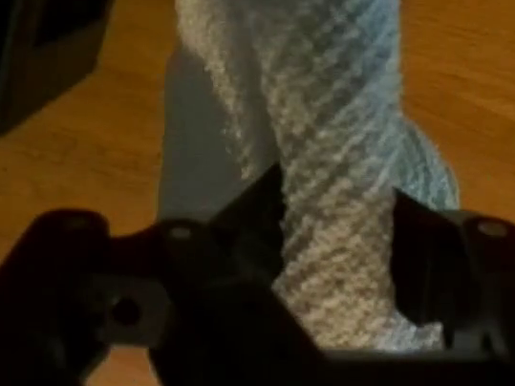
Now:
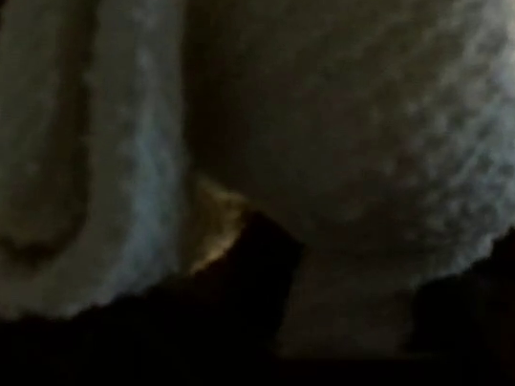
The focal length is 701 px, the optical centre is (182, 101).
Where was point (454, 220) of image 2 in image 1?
on the gripper
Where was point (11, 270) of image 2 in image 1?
moved
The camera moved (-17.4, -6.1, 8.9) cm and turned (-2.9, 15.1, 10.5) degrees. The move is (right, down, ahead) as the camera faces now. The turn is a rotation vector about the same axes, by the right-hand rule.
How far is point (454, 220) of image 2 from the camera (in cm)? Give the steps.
Same point in image 1: it moves with the camera, so can't triangulate
Estimated depth ≈ 9.9 cm
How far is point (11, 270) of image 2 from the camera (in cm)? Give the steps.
Same point in image 1: it moved, so can't triangulate
Estimated depth ≈ 10.0 cm
